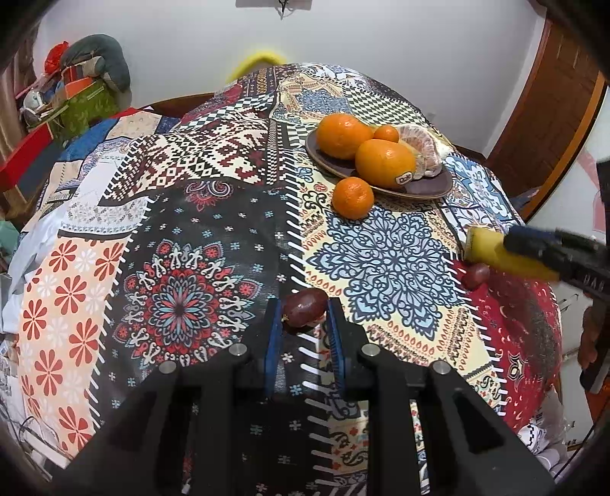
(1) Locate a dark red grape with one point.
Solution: 305,312
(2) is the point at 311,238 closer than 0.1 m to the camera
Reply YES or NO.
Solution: NO
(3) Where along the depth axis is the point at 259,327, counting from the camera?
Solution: 0.096 m
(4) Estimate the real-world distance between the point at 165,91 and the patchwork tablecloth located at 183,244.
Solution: 1.540 m
